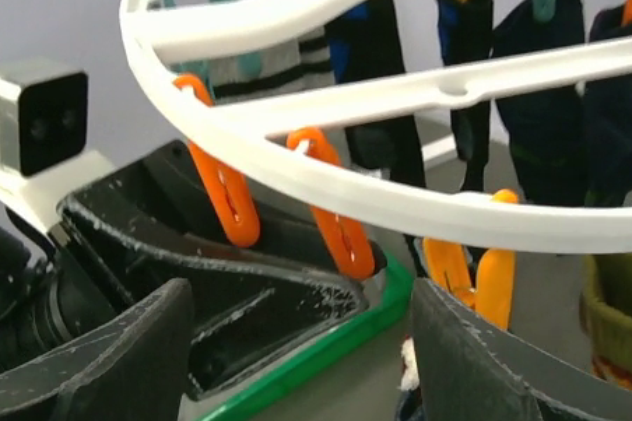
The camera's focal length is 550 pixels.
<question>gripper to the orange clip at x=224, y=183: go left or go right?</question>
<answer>left</answer>
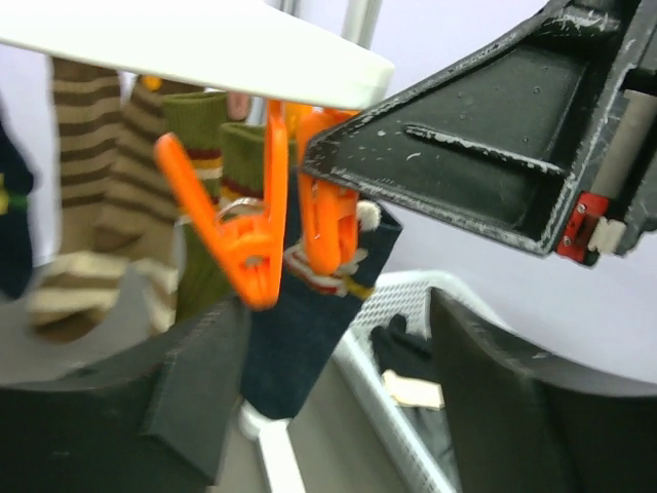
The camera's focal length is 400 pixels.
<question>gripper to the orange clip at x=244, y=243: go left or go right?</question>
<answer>left</answer>
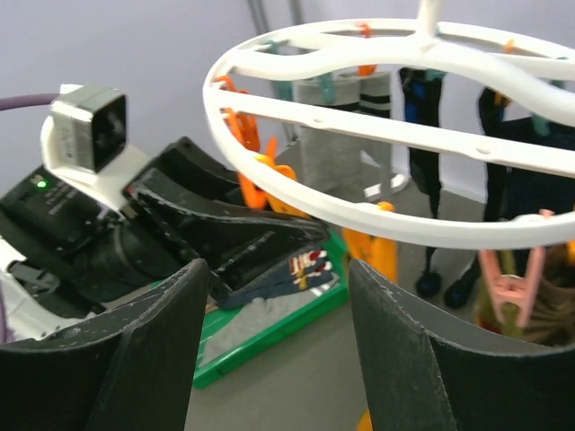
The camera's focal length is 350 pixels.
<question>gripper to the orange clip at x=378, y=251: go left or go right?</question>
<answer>right</answer>
